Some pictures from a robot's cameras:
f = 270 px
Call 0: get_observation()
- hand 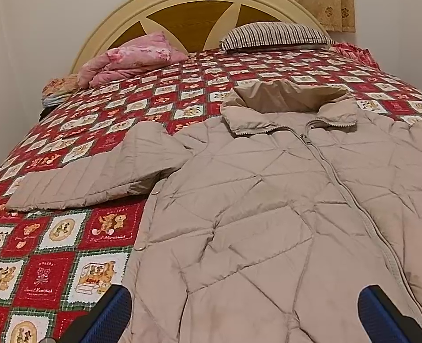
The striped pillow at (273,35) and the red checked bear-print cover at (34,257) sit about 1489 mm from each other.
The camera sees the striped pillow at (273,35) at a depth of 1362 mm.
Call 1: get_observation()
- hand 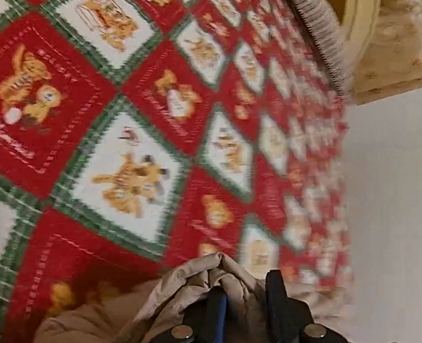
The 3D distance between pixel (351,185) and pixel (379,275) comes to 687 mm.
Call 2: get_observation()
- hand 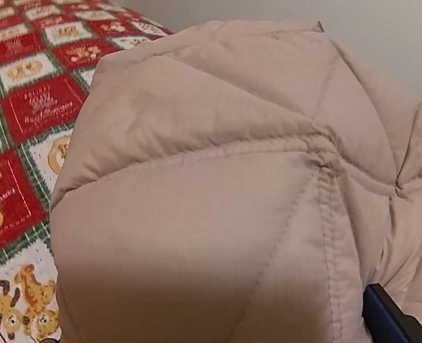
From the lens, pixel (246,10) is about 1021 mm away.
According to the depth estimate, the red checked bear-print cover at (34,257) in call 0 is 345 mm from the camera.
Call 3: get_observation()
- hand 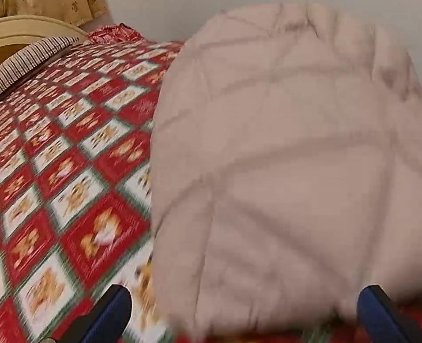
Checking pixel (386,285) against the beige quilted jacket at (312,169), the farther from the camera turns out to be the beige quilted jacket at (312,169).
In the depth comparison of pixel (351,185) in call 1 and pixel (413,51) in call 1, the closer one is pixel (413,51) in call 1.
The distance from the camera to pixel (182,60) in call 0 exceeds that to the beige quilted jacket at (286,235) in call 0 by 1161 mm.
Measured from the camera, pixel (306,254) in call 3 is 96 mm away.
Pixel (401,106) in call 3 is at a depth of 122 mm.
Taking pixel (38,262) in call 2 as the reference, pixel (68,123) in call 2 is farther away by 95 mm.
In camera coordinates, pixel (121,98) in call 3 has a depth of 494 mm.
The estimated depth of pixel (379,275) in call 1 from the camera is 1306 mm.
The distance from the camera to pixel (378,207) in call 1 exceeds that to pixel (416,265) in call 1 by 343 mm.
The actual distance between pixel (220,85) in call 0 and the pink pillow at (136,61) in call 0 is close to 697 mm.
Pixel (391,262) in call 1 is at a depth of 1295 mm.
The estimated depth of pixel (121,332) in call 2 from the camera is 71 mm.
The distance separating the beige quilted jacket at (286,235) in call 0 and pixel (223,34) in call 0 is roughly 1711 mm.
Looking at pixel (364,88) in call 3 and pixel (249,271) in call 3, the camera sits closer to pixel (249,271) in call 3.
